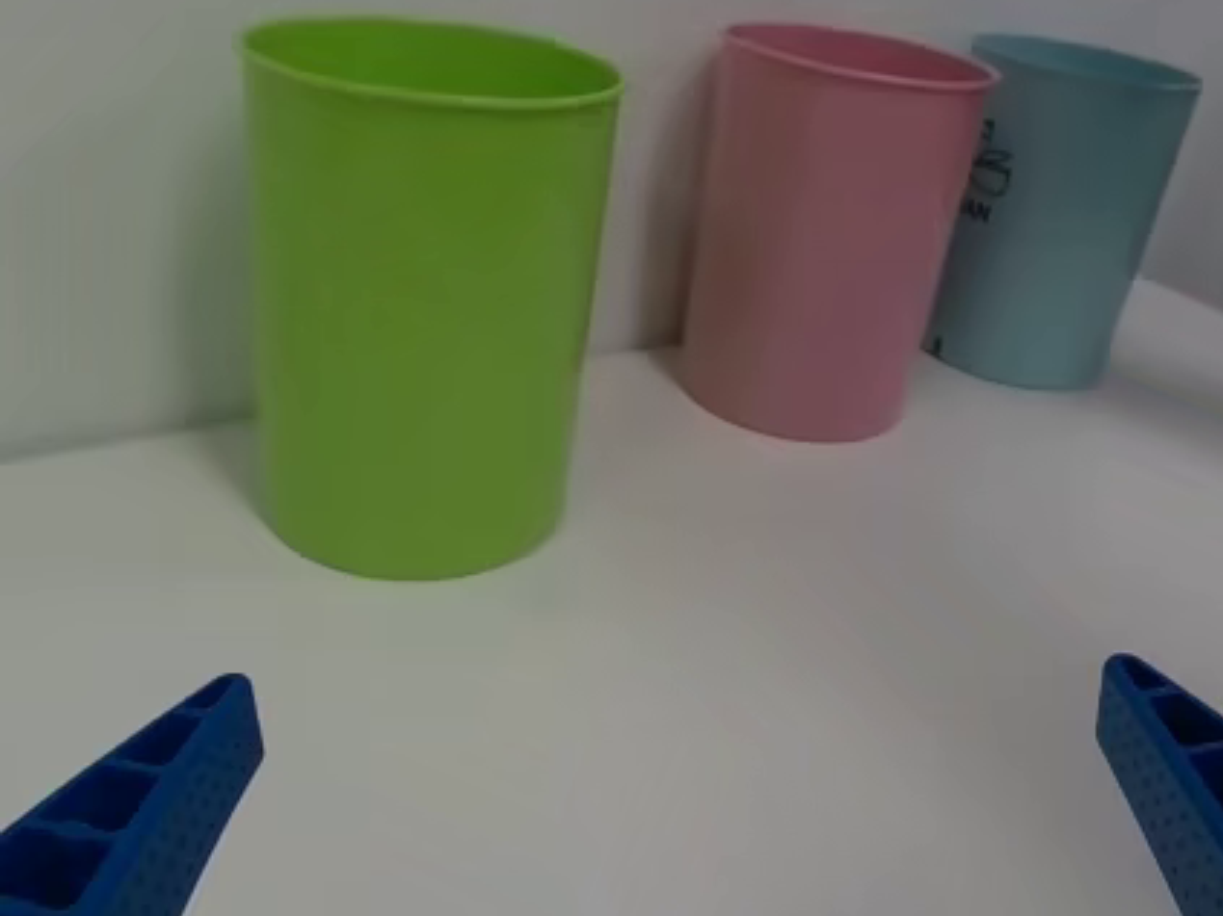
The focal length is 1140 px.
The light blue bin seen at (1068, 183), as compared with the pink bin seen at (831, 203), is found further to the right in the image.
To be in the horizontal centre of the wrist-camera image, the lime green bin seen at (426, 252) would need to be nudged to the right.
the lime green bin seen at (426, 252) is the destination; in depth from the camera, the light blue bin seen at (1068, 183) goes closer
